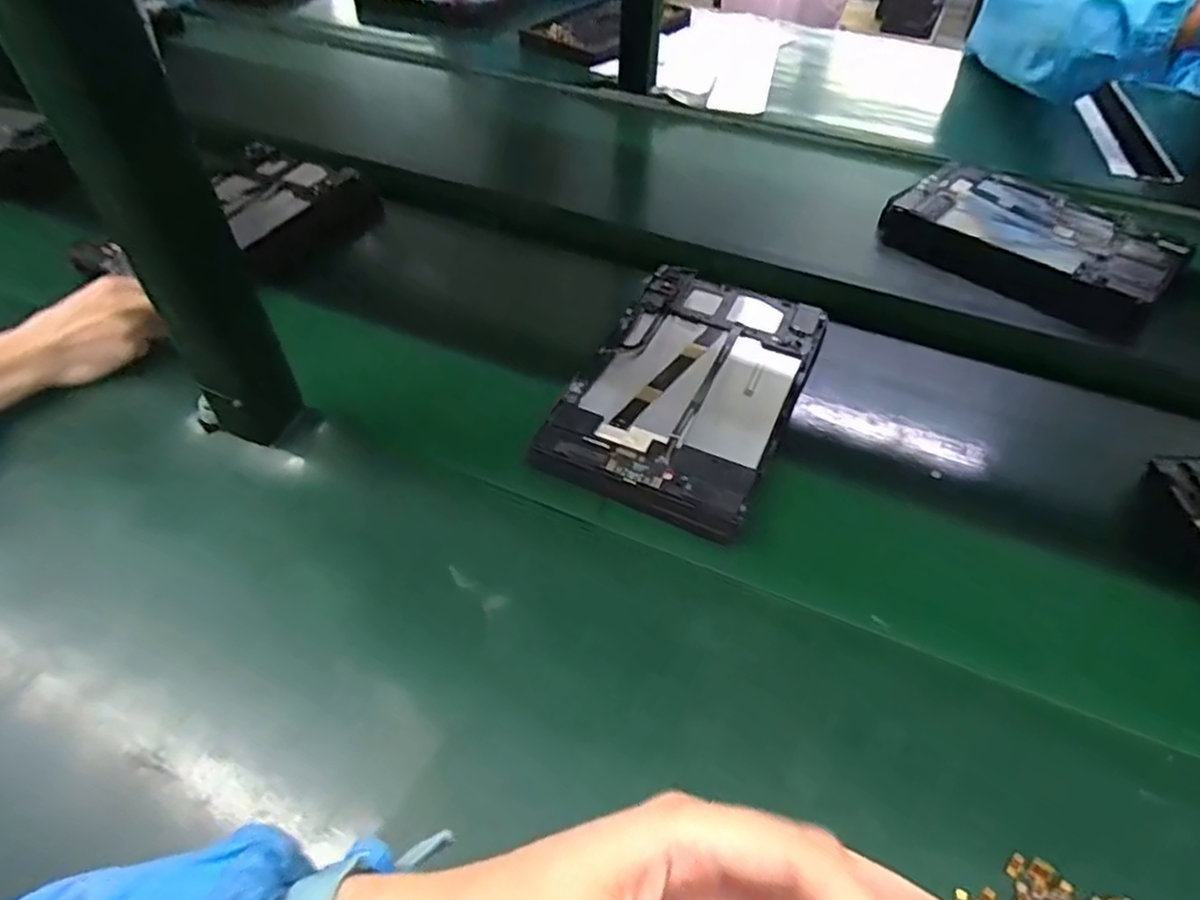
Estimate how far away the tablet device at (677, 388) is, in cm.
50.9
